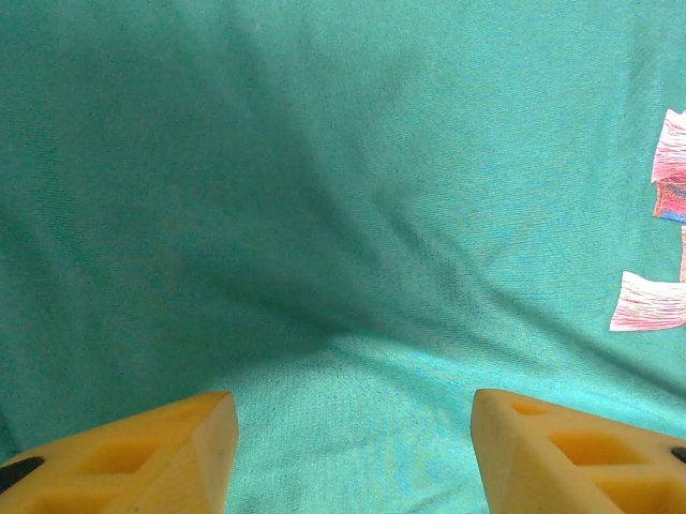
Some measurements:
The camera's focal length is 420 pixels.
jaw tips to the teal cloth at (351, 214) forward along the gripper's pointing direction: 4 cm
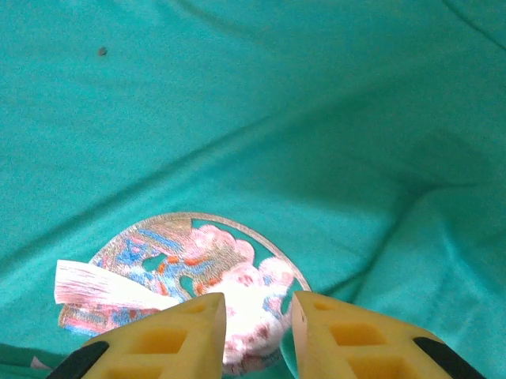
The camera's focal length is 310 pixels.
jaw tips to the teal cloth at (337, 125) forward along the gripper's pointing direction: 8 cm
